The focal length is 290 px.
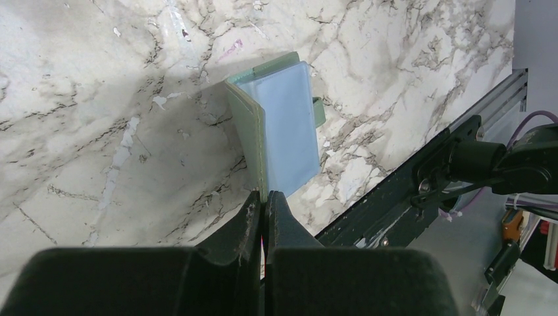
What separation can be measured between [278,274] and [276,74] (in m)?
0.18

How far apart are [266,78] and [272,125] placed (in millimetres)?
33

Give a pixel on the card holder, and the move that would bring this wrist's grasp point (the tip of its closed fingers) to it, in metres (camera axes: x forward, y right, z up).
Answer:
(282, 124), offset (0.063, 0.008, 0.046)

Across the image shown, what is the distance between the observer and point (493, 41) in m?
0.47

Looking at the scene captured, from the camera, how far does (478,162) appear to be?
382mm

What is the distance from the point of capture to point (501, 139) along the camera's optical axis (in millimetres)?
565

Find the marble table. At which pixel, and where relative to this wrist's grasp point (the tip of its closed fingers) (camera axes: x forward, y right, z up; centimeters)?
[99, 99], offset (1.2, -9.7, 5.4)

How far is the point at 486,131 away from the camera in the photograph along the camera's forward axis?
0.51 meters

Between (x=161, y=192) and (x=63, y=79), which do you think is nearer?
(x=63, y=79)

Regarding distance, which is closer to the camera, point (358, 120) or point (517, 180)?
point (358, 120)

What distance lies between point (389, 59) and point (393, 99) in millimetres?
45

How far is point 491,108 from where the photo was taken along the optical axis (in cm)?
50.4

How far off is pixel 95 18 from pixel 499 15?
577 millimetres

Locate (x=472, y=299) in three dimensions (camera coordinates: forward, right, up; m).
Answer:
(0.631, 0.426, -0.310)

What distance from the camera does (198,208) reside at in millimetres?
210

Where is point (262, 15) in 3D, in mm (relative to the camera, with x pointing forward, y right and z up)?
(212, -15, 109)

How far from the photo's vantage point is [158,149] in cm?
18.6

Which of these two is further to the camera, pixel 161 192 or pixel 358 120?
pixel 358 120

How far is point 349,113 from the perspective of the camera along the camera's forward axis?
289mm
